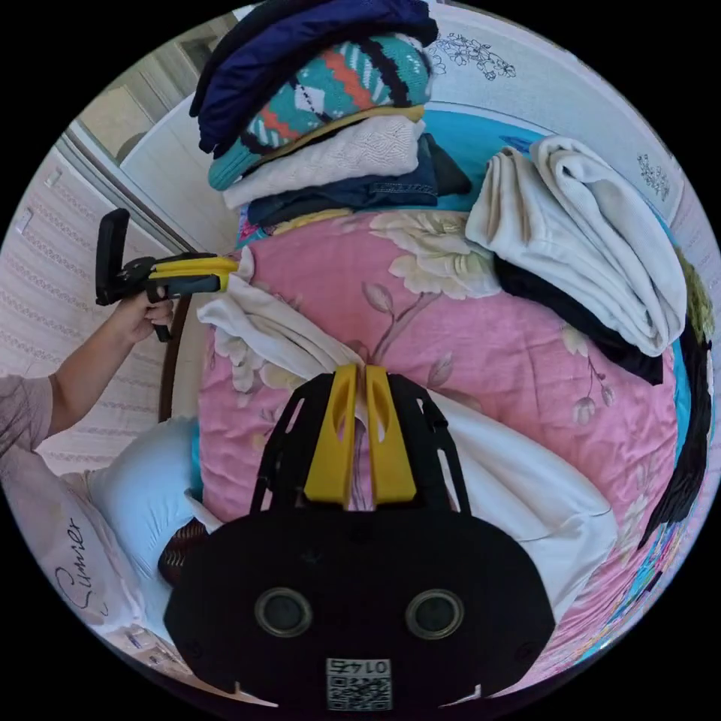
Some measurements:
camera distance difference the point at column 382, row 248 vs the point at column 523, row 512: 3.2 in.
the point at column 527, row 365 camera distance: 6.7 in.
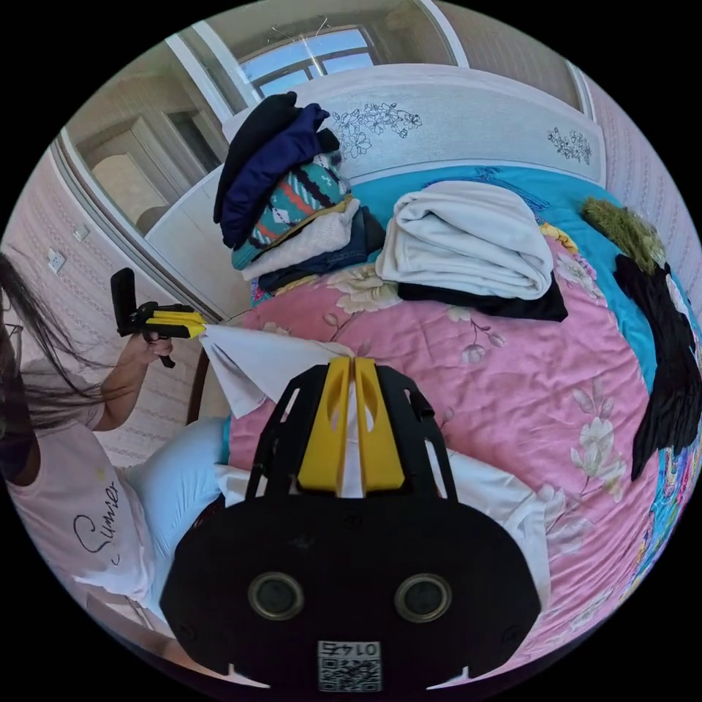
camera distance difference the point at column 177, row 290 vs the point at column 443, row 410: 33.3 in.
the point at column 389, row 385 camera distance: 3.7 in.
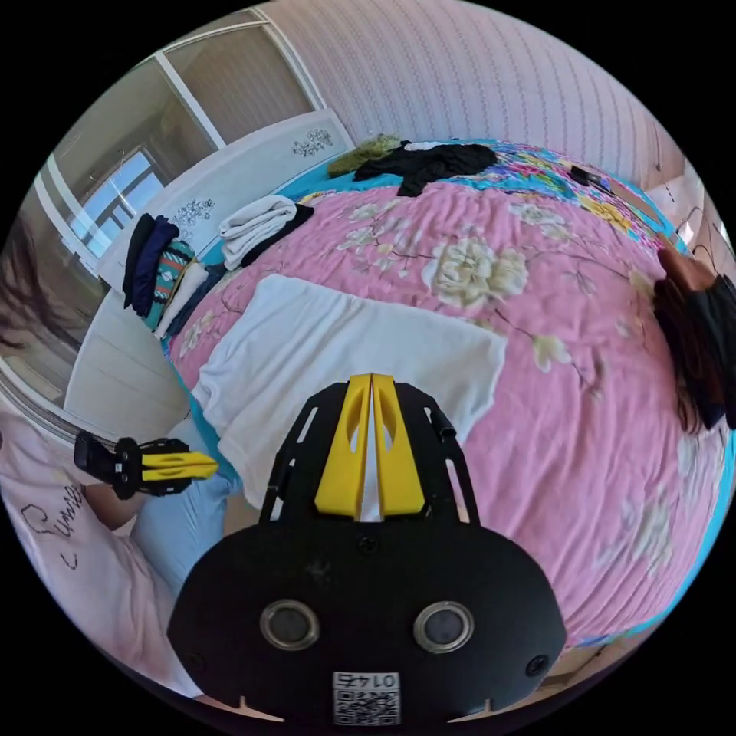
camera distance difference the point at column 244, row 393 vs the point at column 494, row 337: 4.1 in.
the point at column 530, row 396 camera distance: 7.5 in.
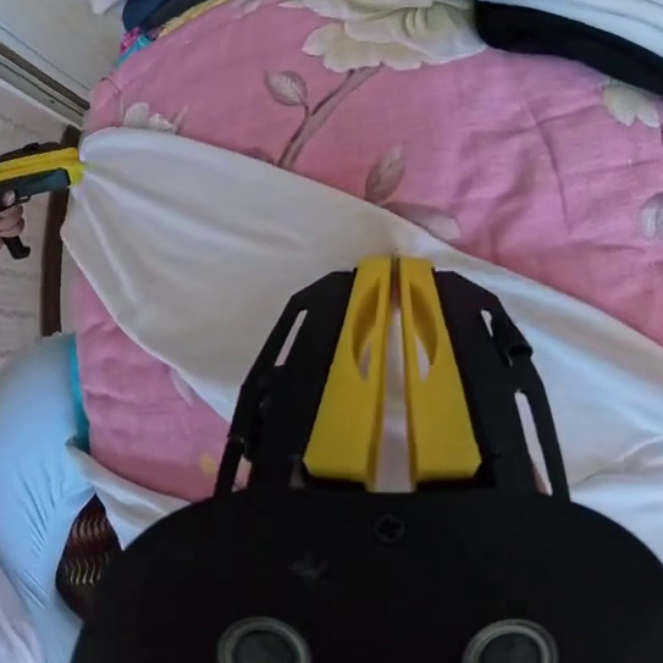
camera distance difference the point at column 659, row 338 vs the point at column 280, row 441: 2.5 in.
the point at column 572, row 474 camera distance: 5.8 in.
